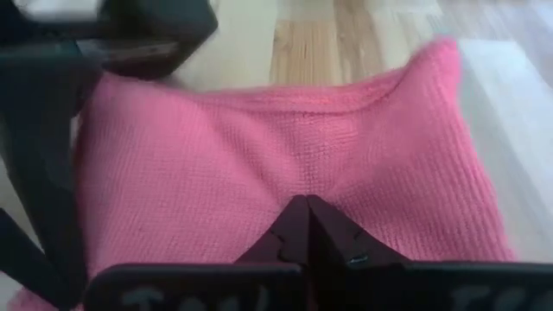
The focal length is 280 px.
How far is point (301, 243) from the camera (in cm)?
6.8
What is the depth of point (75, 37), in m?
0.101
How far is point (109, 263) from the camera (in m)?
0.095
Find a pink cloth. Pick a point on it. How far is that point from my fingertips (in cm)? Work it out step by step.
Where the fingertips would meet: at (305, 204), depth ≈ 10.9 cm
Pink cloth: at (196, 161), depth ≈ 11.5 cm
Forward = object depth − fingertip depth = 11.5 − 10.9 = 0.6 cm
Right of the fingertips ≈ -4.4 cm
Down from the fingertips ≈ -1.7 cm
Distance = √(forward² + right² + down²) = √(0.6² + (-4.4)² + (-1.7)²) = 4.8 cm
